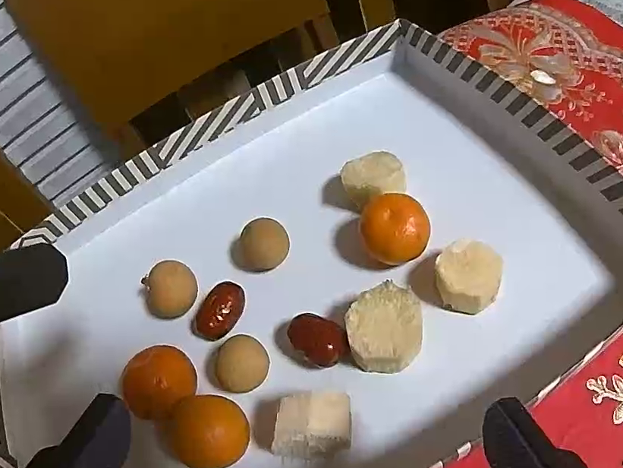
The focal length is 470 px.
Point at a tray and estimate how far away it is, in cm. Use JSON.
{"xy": [231, 110], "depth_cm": 26.6}
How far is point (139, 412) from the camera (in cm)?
19.0
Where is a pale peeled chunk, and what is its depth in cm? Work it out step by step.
Position in the image: (311, 423)
Edges: (274, 425), (350, 425)
Apparent size = 350 − 274 = 76 px
True size ≈ 2.9 cm
Distance from the camera = focal length × true size ÷ apparent size = 470 × 2.9 ÷ 76 = 17.9 cm
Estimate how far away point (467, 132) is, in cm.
25.0
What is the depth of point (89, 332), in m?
0.248
